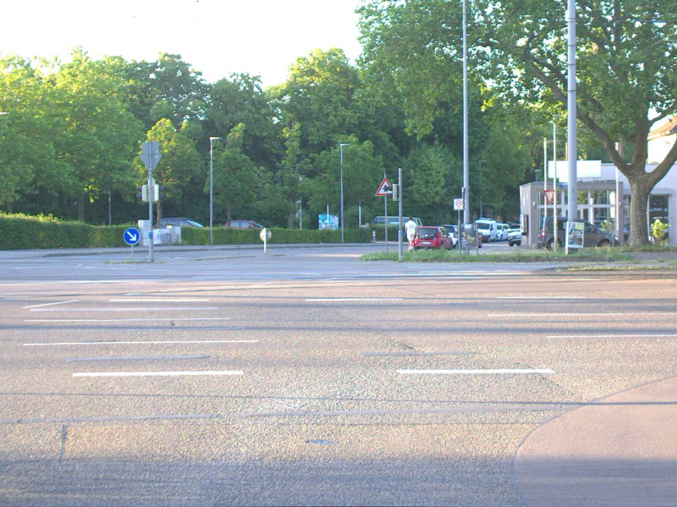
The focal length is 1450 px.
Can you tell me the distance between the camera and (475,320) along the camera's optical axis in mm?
19187

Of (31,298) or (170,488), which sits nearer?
(170,488)

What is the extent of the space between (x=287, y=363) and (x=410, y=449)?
197 inches

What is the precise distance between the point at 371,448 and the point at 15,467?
235cm

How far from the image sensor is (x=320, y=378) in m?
13.3

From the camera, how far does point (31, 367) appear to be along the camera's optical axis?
550 inches

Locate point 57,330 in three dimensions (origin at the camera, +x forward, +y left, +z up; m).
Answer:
(17.91, 3.47, -0.95)

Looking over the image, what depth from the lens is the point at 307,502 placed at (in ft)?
25.3

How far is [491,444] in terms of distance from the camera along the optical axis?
9737 mm

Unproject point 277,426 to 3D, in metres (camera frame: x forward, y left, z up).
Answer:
(10.58, 0.44, -1.26)

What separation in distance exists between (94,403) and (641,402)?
4.51m

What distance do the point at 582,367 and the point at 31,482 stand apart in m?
7.53

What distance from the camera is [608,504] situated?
7.87 meters

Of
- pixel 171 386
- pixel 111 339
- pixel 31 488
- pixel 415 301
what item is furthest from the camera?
pixel 415 301

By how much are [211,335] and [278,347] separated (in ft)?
5.33

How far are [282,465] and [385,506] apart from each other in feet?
4.41

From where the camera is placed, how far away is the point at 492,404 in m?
11.8

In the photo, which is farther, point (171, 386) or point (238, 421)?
point (171, 386)

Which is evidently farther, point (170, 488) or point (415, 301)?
point (415, 301)

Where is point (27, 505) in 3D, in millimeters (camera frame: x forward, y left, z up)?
(7573, 1625, -1309)

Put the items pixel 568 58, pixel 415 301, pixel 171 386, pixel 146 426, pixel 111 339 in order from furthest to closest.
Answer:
pixel 568 58 > pixel 415 301 > pixel 111 339 > pixel 171 386 > pixel 146 426

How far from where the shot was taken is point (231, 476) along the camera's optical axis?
27.8ft

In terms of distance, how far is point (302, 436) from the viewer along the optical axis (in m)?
10.1
